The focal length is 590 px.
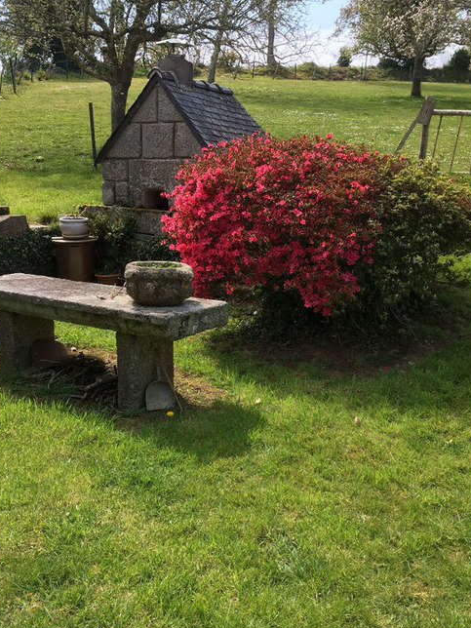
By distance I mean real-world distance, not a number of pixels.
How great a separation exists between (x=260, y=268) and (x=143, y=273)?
5.48ft

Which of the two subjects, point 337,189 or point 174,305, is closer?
point 174,305

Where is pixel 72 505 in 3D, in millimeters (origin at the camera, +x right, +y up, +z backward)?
(-867, -1020, -3150)

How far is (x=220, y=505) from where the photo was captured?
3224mm

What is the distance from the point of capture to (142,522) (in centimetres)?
305

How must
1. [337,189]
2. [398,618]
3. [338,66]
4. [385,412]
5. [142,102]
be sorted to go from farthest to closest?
[338,66] → [142,102] → [337,189] → [385,412] → [398,618]

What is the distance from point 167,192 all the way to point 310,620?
22.8 ft

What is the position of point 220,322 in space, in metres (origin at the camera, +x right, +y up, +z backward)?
(-0.11, -0.06, -4.42)

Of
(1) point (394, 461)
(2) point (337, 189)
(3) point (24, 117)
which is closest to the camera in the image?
(1) point (394, 461)

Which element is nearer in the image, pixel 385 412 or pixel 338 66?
pixel 385 412

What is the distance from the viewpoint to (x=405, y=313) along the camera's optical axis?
595cm

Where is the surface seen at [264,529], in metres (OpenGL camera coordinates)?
(0.15, -1.10, -3.03)

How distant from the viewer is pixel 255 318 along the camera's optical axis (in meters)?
6.34

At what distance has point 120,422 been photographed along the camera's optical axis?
4238 millimetres

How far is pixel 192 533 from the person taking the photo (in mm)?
2964

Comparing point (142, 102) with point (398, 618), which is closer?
point (398, 618)

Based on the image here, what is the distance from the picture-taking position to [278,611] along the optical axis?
247 cm

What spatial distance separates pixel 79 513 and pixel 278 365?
9.03ft

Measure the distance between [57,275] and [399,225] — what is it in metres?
5.35

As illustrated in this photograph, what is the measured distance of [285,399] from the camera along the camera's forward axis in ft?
15.5

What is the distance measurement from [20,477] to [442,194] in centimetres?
482

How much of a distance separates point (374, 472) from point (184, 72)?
22.8 feet

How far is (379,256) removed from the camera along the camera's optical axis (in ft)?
18.8
